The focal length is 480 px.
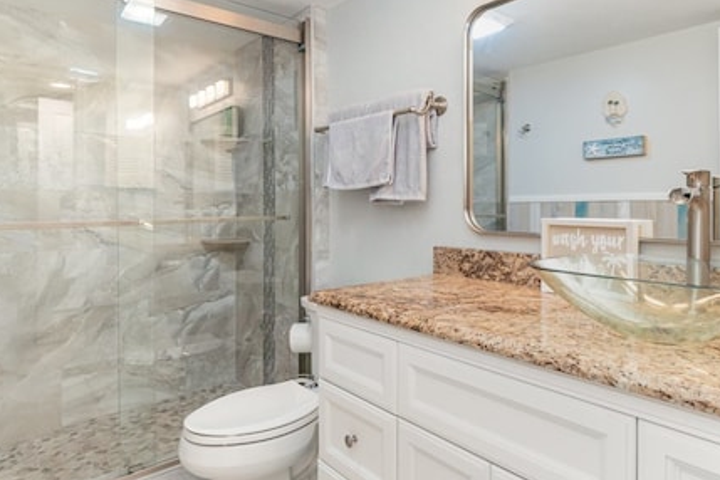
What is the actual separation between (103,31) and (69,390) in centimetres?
153

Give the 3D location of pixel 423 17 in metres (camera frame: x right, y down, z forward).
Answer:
(0.25, -0.86, 1.79)

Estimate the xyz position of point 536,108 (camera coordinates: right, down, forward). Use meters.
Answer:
(0.56, -0.42, 1.45)

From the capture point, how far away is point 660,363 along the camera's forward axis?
73 centimetres

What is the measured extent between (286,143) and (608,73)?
5.13 feet

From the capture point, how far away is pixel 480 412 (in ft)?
3.11

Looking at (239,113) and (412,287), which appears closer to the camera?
(412,287)

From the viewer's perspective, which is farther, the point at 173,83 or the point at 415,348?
the point at 173,83

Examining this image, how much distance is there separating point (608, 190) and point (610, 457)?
0.78 metres

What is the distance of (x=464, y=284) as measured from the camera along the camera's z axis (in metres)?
1.52

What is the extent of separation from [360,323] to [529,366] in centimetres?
49

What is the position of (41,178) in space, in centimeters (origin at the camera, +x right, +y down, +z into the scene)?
(-129, -26, 204)

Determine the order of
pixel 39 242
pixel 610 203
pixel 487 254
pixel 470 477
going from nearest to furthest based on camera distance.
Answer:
pixel 470 477
pixel 610 203
pixel 487 254
pixel 39 242

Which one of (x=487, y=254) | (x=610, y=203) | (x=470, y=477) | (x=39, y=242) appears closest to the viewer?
(x=470, y=477)

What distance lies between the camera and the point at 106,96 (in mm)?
2112

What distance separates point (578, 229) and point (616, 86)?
1.34ft

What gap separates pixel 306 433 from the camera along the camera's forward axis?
1623 mm

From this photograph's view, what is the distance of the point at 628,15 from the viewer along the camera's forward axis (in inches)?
47.9

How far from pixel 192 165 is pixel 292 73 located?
0.67m

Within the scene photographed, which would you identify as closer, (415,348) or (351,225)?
(415,348)

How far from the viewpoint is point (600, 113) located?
1.29 metres

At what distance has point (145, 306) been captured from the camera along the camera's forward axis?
7.46 ft

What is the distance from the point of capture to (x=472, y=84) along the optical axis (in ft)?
5.26
